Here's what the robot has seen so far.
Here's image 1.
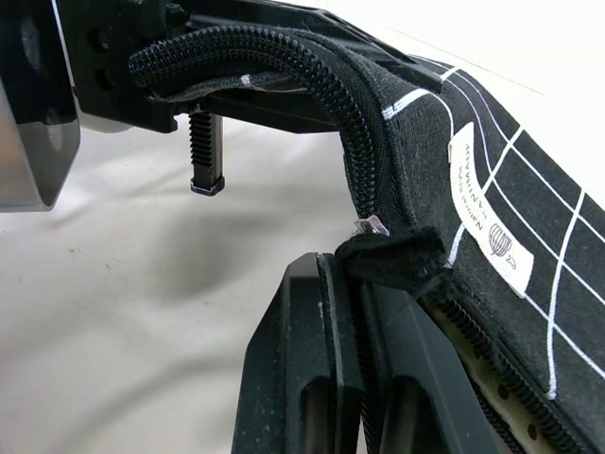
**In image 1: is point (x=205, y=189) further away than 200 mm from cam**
nope

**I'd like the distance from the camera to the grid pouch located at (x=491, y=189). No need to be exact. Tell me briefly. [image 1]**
Close to 123 mm.

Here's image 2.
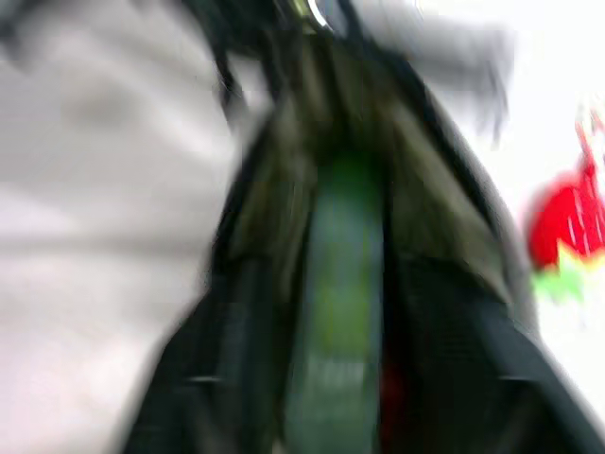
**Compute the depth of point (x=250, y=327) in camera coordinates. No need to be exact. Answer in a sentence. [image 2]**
It's 68 mm away.

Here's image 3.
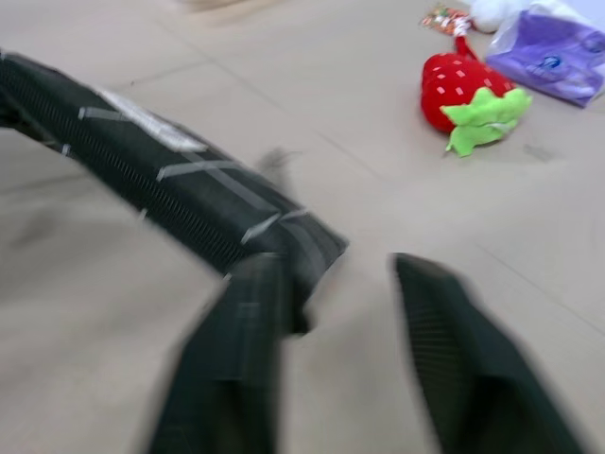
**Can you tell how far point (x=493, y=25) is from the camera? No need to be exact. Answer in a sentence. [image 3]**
Its depth is about 475 mm.

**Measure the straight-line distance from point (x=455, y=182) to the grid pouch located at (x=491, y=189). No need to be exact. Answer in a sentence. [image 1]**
I'd say 32 mm.

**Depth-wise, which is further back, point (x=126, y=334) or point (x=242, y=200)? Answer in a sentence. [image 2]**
Point (x=126, y=334) is the more distant one.

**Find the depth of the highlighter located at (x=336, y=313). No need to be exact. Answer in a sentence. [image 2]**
That's 84 mm.

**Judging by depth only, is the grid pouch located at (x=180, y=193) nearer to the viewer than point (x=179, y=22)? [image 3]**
yep

